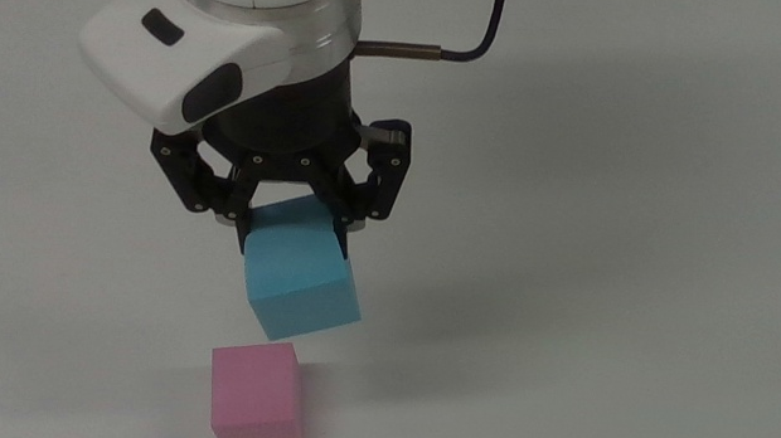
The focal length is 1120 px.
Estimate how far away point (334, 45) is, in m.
0.520
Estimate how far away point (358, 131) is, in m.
0.610
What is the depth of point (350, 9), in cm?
51.7
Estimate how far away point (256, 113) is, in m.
0.547
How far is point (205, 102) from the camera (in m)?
0.497
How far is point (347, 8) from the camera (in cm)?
51.2
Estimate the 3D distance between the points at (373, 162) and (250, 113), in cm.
9.0
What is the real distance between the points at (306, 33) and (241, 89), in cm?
3.9
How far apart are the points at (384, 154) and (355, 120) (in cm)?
2.4
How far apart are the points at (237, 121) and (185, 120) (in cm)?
6.2
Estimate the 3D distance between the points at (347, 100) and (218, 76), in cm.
10.1
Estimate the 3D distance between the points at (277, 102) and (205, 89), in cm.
5.4
